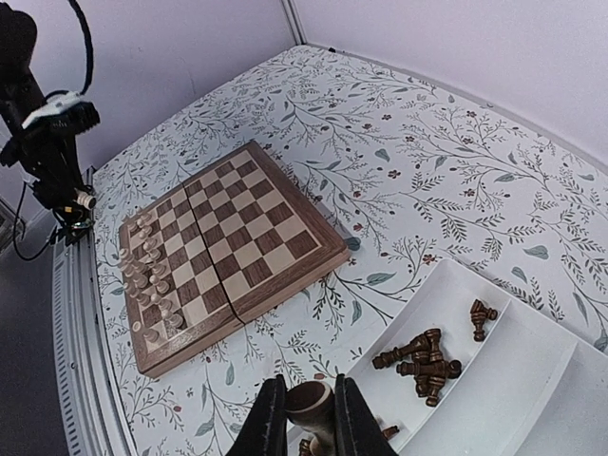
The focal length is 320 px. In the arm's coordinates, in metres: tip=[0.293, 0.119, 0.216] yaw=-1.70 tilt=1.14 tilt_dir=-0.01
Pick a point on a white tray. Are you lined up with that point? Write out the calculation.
White tray: pixel (528, 394)
Going straight down, the gripper lands at: (369, 426)
Offset right in the image ≈ 0.150 m
Offset up in the image ≈ -0.002 m
Image right, in the arm's axes = (cos(yaw), sin(yaw)) = (cos(-1.70), sin(-1.70)) = (-0.129, -0.992)
Image up, in the arm's axes = (-sin(yaw), cos(yaw)) = (0.992, -0.129)
Move = offset right × image right + offset up × image up = 0.150 × (-0.129, -0.992) + (-0.002) × (0.992, -0.129) = (-0.021, -0.149) m
Target = tip + move = (0.293, 0.119) + (-0.021, -0.149) = (0.272, -0.030) m
Distance to move = √((-0.021)² + (-0.149)²) = 0.150 m
Lined up (within 0.02 m)? 0.150 ≥ 0.02, so no
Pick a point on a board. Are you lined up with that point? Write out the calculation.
Board: pixel (243, 241)
Going straight down, the gripper lands at: (369, 426)
Offset right in the image ≈ -0.128 m
Offset up in the image ≈ 0.220 m
Image right, in the arm's axes = (cos(yaw), sin(yaw)) = (cos(-1.70), sin(-1.70)) = (-0.129, -0.992)
Image up, in the arm's axes = (-sin(yaw), cos(yaw)) = (0.992, -0.129)
Move = offset right × image right + offset up × image up = -0.128 × (-0.129, -0.992) + 0.220 × (0.992, -0.129) = (0.235, 0.099) m
Target = tip + move = (0.293, 0.119) + (0.235, 0.099) = (0.528, 0.218) m
Distance to move = √(0.235² + 0.099²) = 0.255 m
Lined up (within 0.02 m)? 0.255 ≥ 0.02, so no
